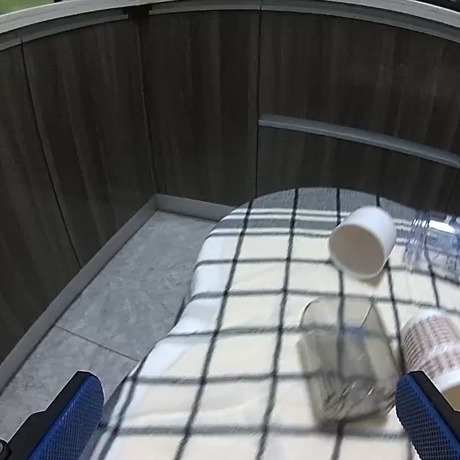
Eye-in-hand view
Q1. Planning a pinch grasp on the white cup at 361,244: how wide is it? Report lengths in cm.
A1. 6.5

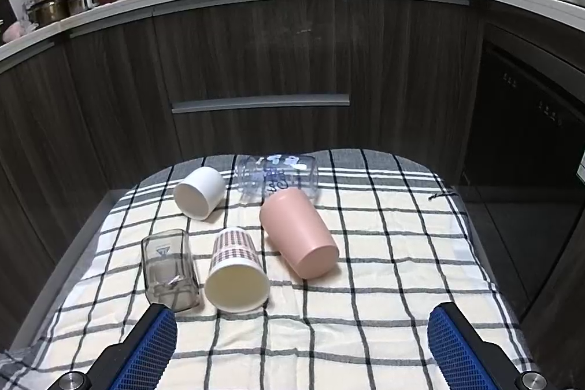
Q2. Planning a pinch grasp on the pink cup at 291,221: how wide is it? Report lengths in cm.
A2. 6.6

